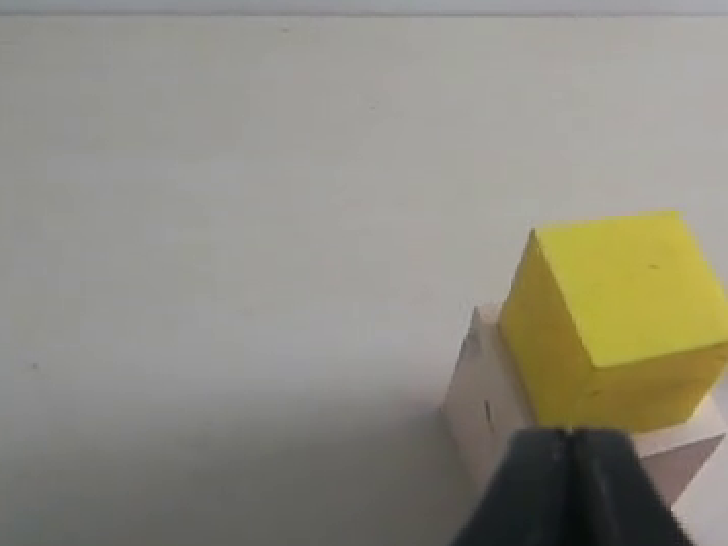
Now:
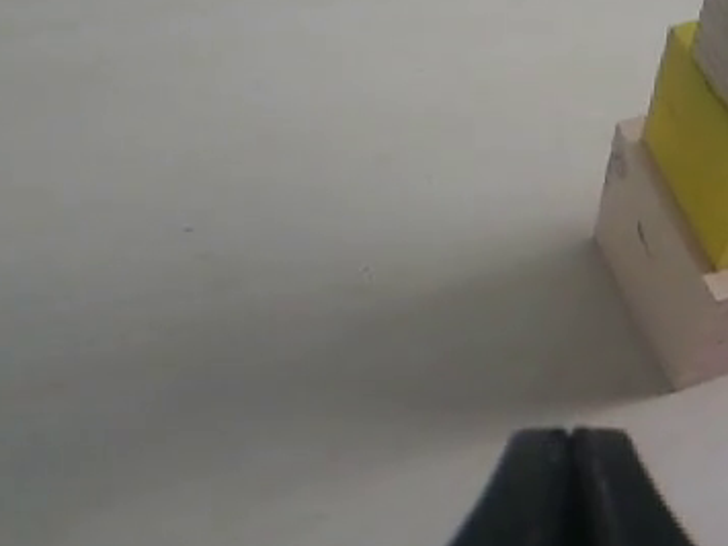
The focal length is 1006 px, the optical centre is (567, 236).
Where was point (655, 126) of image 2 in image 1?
[510, 313]
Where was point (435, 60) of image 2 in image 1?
[310, 224]
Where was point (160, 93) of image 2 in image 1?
[27, 228]
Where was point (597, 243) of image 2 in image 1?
[444, 415]
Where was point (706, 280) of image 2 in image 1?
hidden
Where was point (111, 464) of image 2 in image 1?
out of view
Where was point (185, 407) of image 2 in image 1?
out of view
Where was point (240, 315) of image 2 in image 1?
[75, 459]
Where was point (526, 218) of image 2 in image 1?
[379, 385]
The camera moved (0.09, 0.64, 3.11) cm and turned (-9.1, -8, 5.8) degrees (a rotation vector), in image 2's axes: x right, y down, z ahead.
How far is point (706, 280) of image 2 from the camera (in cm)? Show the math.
Same point in image 1: hidden, so can't triangulate
Depth by eye ≈ 33.8 cm
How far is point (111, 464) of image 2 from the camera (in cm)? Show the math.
Same point in image 1: out of view, so can't triangulate
Depth by eye ≈ 36.8 cm
